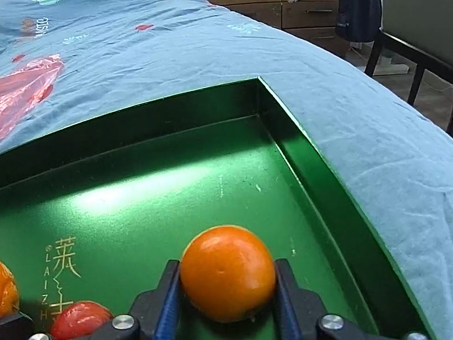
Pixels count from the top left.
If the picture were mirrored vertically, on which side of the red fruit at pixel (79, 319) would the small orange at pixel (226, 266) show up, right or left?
right

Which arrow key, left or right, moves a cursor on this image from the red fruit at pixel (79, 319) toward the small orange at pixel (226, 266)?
right

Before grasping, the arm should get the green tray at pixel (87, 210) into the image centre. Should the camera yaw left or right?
left

